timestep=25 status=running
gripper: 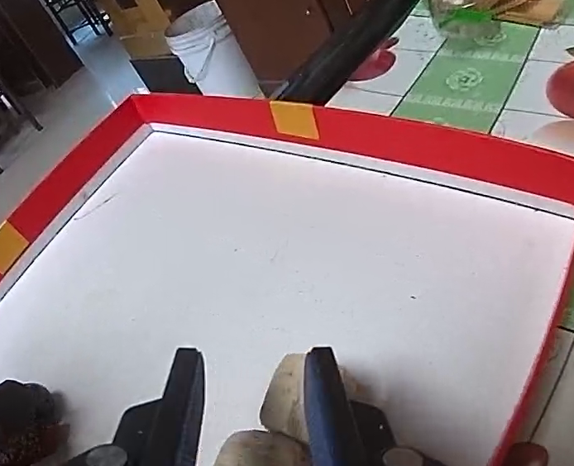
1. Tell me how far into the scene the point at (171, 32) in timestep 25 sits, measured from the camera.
around 73.2 inches
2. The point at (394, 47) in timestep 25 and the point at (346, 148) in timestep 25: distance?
around 5.0 inches
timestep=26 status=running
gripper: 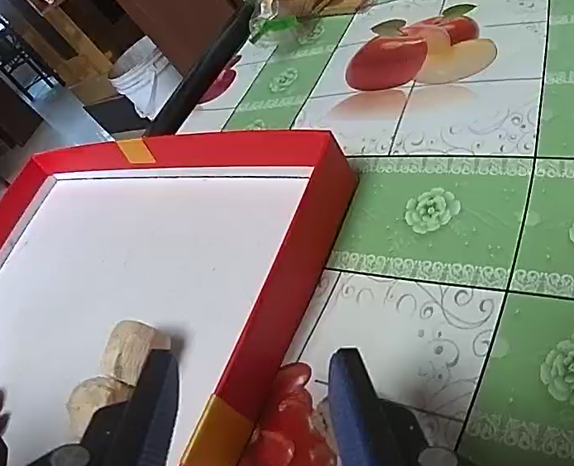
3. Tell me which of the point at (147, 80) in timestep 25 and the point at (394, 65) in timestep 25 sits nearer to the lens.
the point at (394, 65) in timestep 25
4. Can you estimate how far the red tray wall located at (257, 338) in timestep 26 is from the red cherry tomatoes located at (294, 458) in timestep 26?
around 1.7 inches
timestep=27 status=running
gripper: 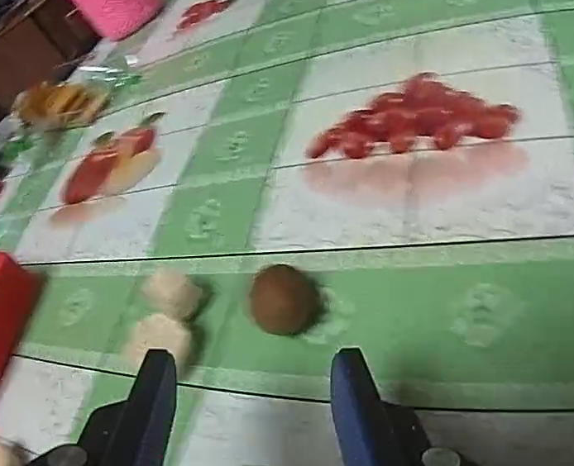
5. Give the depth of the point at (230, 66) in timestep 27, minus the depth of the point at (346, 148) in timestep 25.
4.1 inches
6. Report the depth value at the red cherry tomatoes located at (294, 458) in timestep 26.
around 6.3 inches
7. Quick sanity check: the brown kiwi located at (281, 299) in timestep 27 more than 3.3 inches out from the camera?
yes
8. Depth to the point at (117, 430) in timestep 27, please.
around 3.4 inches
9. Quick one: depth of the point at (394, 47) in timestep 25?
around 12.1 inches
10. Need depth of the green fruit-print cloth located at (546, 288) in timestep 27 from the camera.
around 5.8 inches
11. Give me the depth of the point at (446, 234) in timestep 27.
around 6.9 inches
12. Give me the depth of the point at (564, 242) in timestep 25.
around 6.4 inches
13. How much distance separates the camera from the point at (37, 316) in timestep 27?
around 9.9 inches
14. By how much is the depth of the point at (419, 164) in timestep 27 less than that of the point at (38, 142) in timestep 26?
114.2 inches
